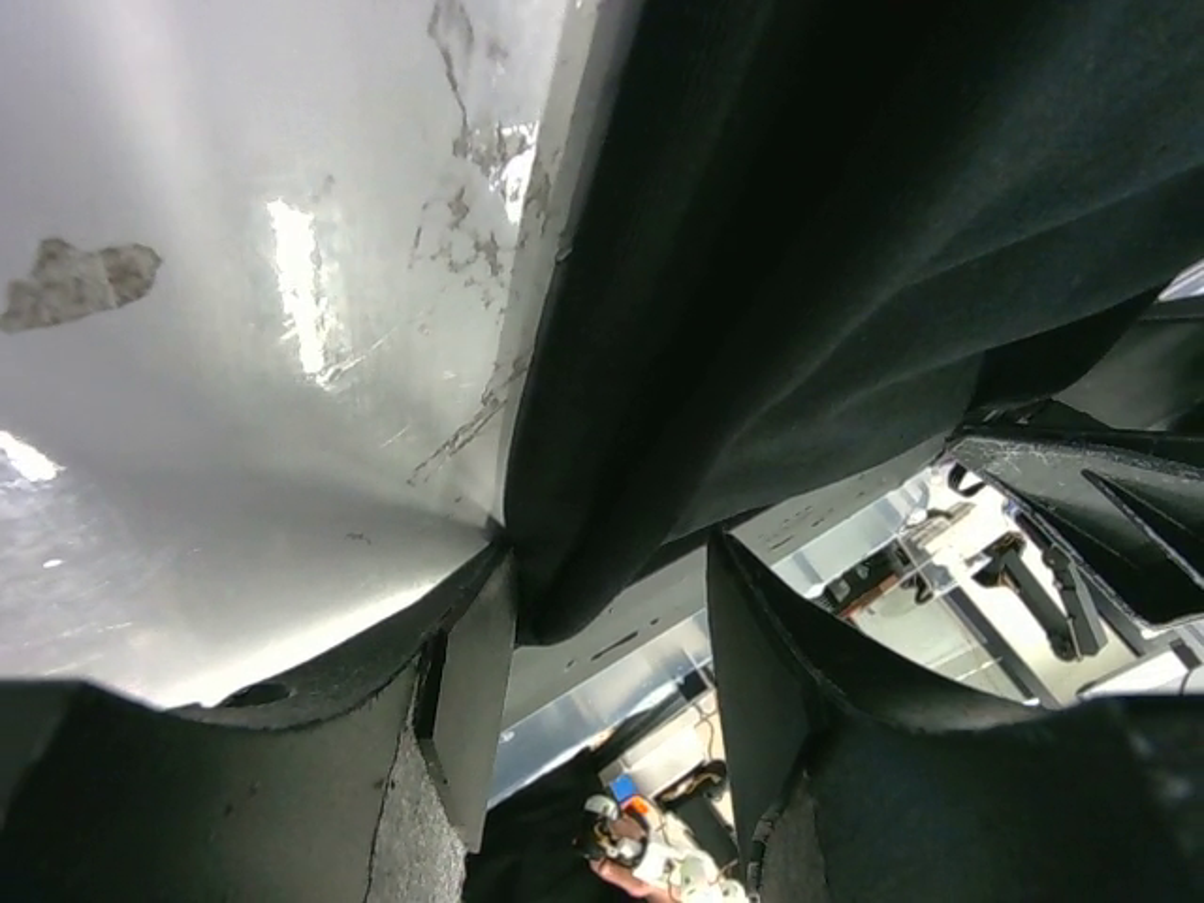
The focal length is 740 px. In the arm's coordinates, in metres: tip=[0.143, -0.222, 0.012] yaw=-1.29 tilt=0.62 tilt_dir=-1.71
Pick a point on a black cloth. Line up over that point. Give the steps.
Black cloth: pixel (855, 205)
Spot straight below the gripper: (604, 546)
Offset right in the picture ≈ 0.026 m
Offset up in the picture ≈ 0.086 m
Picture right, in the arm's axes = (cos(yaw), sin(yaw)) = (cos(-1.29), sin(-1.29)) = (0.277, -0.961)
Picture up, in the arm's axes = (-sin(yaw), cos(yaw)) = (0.961, 0.277)
Move = offset right × picture right + offset up × picture up = 0.026 × (0.277, -0.961) + 0.086 × (0.961, 0.277) = (0.090, -0.001) m
Target = tip + move = (0.143, -0.222) + (0.090, -0.001) = (0.233, -0.223) m
Distance to move = √(0.090² + (-0.001)²) = 0.090 m
Lined up to begin with (within 0.02 m)? 0.090 ≥ 0.02, so no
